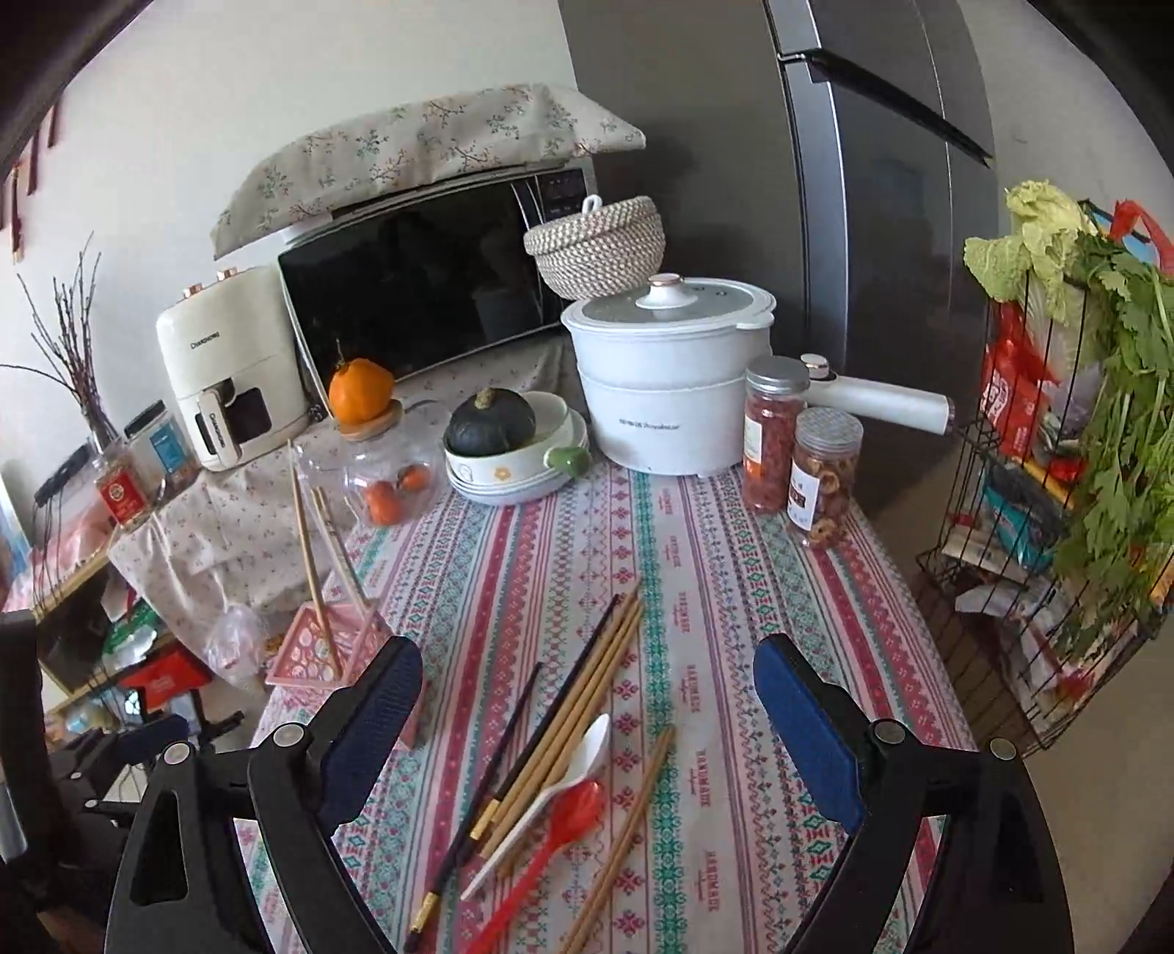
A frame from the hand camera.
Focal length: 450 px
Is the dark green squash more than 6 cm wide, edge to edge? Return a boolean.
true
Compare the depth of the white electric pot at (662, 352) and the white plastic spoon at (588, 753). Which is farther?
white electric pot
distance camera the red plastic spoon at (577, 809)
I need it in centimetres. Digits only.
23.4
